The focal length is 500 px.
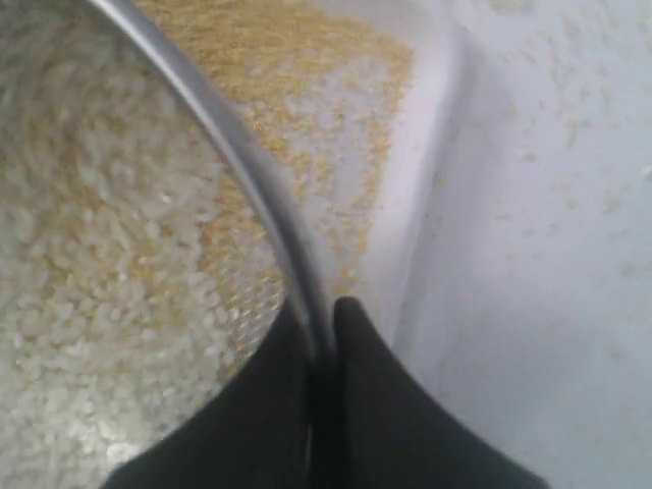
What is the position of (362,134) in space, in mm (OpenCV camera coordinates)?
(14, -32, 185)

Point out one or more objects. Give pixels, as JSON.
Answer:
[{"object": "sieve", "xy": [218, 154]}]

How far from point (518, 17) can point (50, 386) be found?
185 mm

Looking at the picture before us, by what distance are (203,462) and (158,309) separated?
74mm

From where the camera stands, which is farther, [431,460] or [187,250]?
[187,250]

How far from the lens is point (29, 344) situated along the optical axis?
130mm

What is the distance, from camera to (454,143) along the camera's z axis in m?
0.185

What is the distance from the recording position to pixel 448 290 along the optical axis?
192 millimetres

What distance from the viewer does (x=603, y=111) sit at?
0.578ft

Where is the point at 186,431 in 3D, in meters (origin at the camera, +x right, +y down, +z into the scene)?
(-0.019, 0.030, 0.072)

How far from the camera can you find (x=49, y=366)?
13.1 cm

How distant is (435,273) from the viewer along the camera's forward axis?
192 mm

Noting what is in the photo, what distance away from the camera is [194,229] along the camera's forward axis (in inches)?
5.12

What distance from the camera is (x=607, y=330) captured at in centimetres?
18.6

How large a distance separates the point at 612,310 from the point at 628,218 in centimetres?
3.4

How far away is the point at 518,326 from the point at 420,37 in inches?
4.40

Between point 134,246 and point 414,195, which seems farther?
point 414,195

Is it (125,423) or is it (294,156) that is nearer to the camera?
(125,423)
